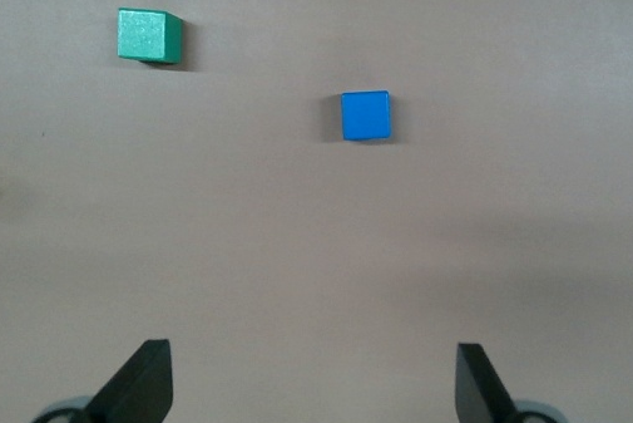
How much should the hand move up or down, in its own frame, to line up with the block at 149,34 (centimeters)? Number only. Positive means down.
-16.6

Along the approach direction, how far must the gripper still advance to reach the block at 149,34 (centimeters)? Number only.
34.9

In this wrist-cam shot, is the block at 149,34 on the left or the right side of the fingers?
left

